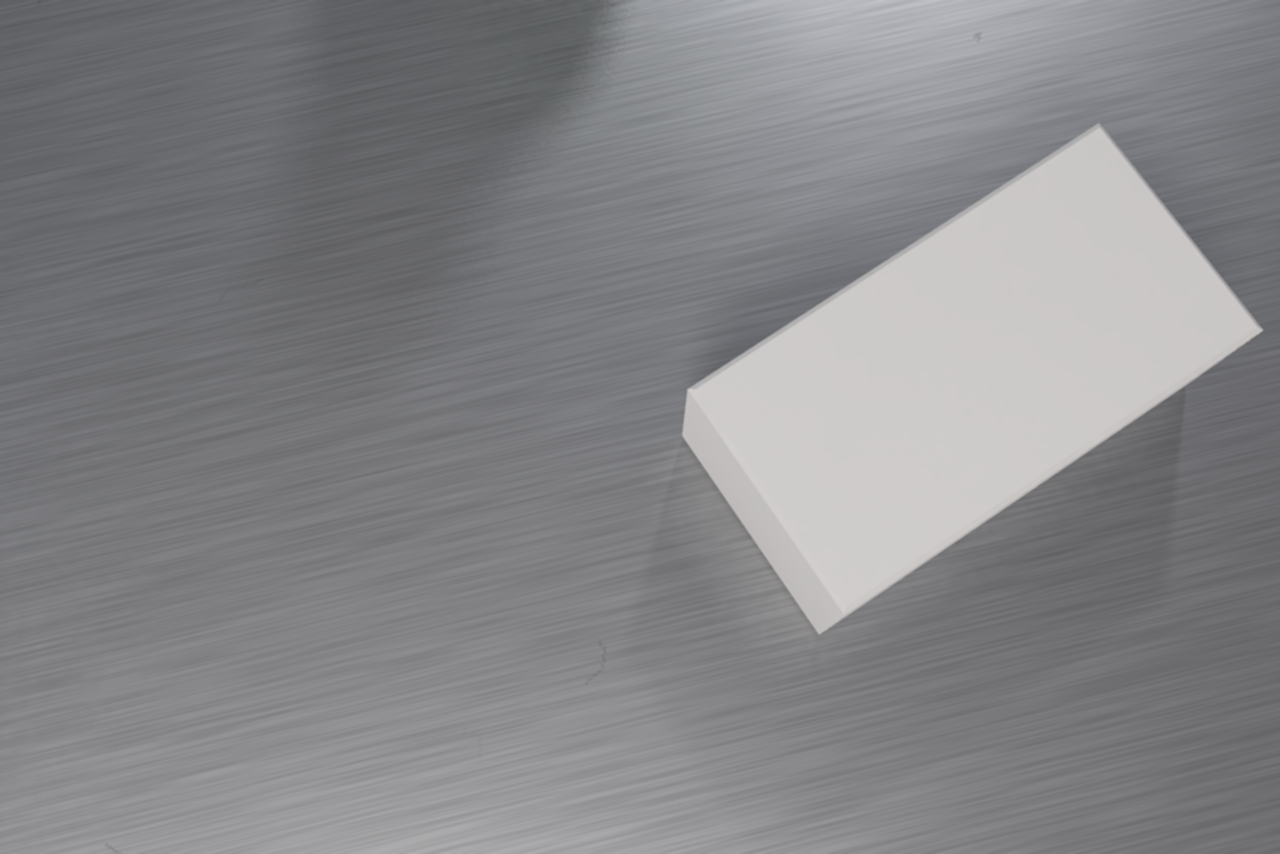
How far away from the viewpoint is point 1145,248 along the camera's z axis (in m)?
0.218

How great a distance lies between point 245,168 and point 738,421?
10.2cm

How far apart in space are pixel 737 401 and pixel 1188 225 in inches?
3.69

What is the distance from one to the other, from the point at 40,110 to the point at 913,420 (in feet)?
0.523

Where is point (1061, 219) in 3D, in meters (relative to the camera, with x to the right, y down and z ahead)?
(0.062, -0.031, 0.219)

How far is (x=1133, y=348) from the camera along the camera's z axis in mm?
214

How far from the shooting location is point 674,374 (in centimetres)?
24.7

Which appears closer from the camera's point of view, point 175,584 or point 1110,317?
point 1110,317

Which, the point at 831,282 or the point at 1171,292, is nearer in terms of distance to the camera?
the point at 1171,292

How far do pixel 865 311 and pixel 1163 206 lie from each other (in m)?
0.047

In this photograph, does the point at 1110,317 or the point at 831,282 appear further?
the point at 831,282

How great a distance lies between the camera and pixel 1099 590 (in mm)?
239

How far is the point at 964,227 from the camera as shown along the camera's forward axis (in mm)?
219

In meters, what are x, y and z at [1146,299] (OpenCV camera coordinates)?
(0.074, -0.019, 0.216)

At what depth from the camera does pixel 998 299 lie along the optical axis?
216mm

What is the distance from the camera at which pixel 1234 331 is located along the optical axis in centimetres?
21.5

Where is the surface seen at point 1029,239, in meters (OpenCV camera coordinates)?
(0.057, -0.027, 0.218)

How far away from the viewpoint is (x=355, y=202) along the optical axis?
254 millimetres

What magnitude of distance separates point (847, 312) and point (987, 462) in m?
0.029

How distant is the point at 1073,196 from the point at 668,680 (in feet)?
0.316

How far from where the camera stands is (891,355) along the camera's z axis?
0.703 ft
